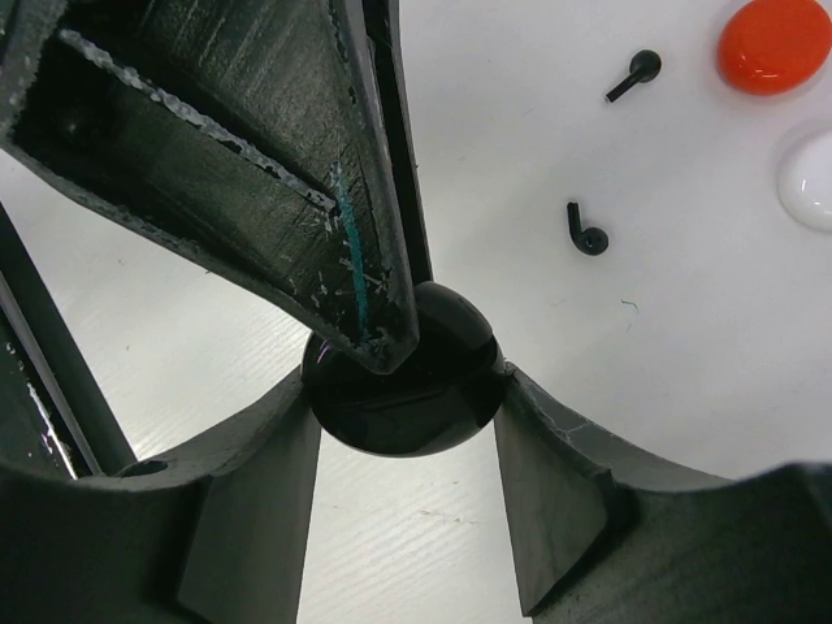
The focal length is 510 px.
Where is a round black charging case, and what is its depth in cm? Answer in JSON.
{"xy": [407, 420], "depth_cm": 11.9}
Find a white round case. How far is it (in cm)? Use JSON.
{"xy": [813, 177], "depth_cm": 24.5}
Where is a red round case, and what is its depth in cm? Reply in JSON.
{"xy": [776, 42], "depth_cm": 25.0}
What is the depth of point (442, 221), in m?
0.295
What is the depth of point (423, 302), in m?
0.114
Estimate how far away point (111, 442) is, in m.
0.335
